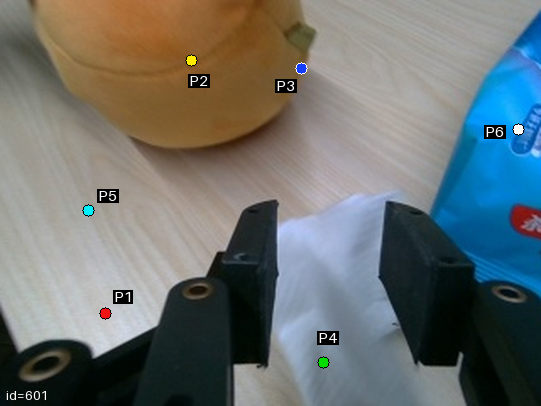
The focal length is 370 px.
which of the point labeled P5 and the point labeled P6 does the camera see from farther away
the point labeled P5
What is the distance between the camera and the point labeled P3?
195 mm
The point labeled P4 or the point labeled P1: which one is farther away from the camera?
the point labeled P1
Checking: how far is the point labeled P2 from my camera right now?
154 mm
